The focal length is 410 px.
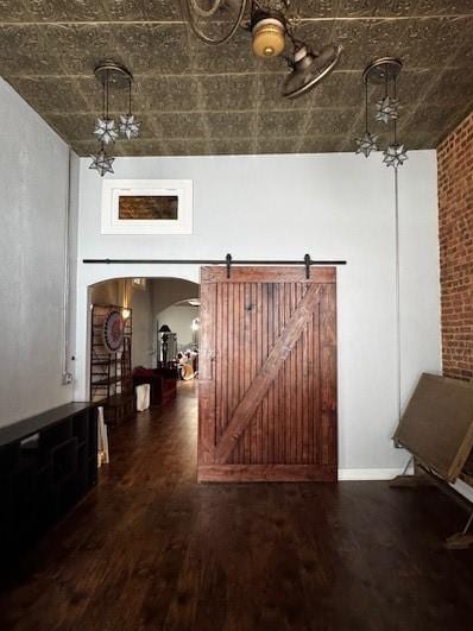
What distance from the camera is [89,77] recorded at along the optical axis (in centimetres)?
303

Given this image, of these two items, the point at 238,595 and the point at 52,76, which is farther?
the point at 52,76

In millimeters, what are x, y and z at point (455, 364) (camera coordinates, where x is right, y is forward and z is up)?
(2042, 3754, -455)

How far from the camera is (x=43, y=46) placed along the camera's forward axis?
2715 millimetres

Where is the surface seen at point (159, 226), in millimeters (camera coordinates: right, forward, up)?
(-788, 4269, 918)

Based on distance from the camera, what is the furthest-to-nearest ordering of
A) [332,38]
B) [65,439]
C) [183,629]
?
[65,439] → [332,38] → [183,629]

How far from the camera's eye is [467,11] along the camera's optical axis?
7.67ft

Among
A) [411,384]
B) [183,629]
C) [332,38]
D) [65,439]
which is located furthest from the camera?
[411,384]

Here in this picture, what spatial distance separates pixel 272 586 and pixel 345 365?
7.38ft

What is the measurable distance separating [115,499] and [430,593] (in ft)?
8.27

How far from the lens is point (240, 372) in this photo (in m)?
4.12

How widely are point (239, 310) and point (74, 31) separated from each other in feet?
8.32

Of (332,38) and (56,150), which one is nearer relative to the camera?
(332,38)

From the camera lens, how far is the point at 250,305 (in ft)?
13.6

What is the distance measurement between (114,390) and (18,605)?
5.42 m

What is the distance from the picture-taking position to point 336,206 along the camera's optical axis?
4184mm

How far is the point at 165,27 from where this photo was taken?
2.52 meters

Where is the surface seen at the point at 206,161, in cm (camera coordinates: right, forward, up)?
(-31, 429, 160)

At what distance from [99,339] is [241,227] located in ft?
13.3

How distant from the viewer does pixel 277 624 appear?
2.01m

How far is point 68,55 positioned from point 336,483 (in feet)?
13.6

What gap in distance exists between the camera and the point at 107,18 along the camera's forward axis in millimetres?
2454

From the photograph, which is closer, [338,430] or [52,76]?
[52,76]
